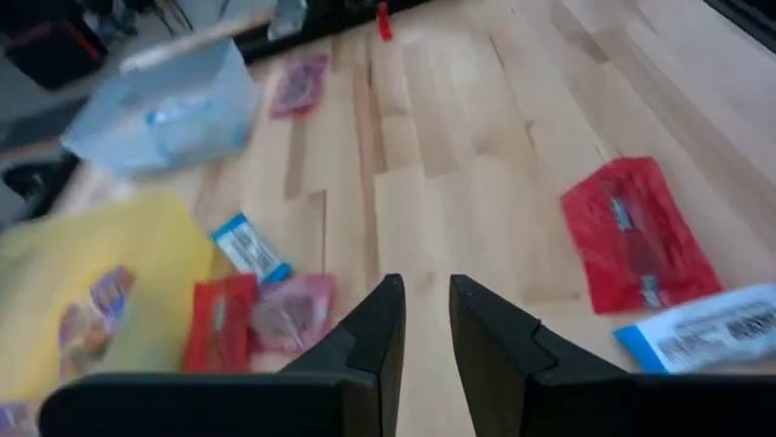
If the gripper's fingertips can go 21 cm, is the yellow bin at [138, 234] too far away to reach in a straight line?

yep

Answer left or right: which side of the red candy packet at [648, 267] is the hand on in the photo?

left

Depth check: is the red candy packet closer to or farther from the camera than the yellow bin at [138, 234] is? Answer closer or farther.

closer

